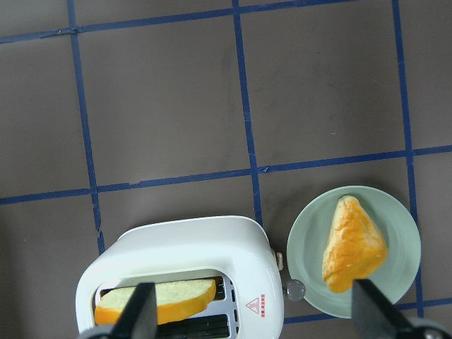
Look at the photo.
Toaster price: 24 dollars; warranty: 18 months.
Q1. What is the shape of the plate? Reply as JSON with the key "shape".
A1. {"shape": "round"}

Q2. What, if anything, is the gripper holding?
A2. Nothing visible

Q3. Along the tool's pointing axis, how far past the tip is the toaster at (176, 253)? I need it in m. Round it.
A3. Approx. 0.19m.

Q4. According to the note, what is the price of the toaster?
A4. 24 dollars

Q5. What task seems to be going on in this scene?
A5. The robot seems to be moving bread between a toaster and a plate.

